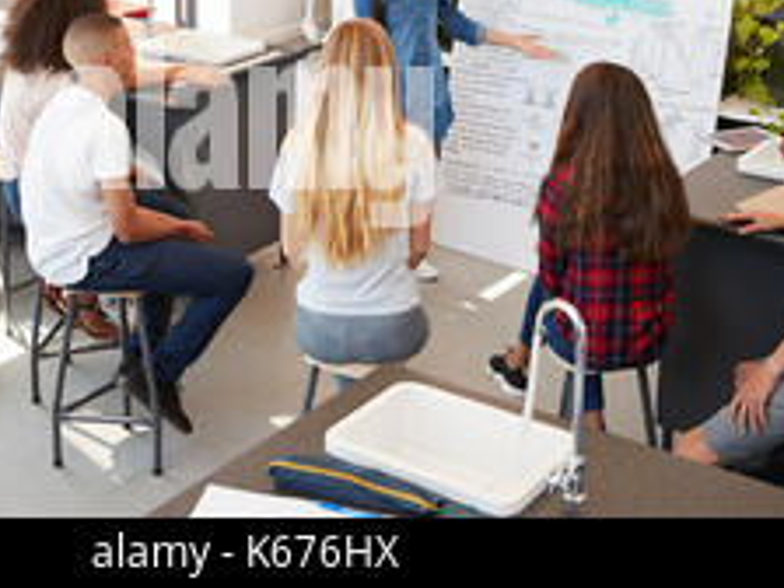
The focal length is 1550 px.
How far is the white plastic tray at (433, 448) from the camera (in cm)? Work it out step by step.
Opposite edges: (348, 414), (555, 480)
Real size ~ 34.6 cm
Size in the image = sqrt((555 - 348)**2 + (480 - 414)**2) = 217 px
Depth = focal length * real size / size in the image = 1550 * 34.6 / 217 = 247.1 cm
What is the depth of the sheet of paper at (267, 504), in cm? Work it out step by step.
Opposite edges: (189, 513), (348, 513)
Real size ~ 24.0 cm
Size in the image = 348 - 189 = 159 px
Depth = focal length * real size / size in the image = 1550 * 24.0 / 159 = 234.0 cm
